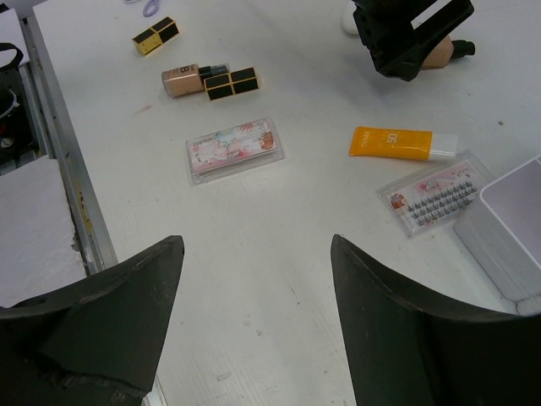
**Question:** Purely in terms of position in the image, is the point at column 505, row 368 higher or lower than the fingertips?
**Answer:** lower

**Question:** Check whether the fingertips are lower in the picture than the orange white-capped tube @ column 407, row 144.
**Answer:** yes

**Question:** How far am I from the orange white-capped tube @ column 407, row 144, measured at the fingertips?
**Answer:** 0.296 metres

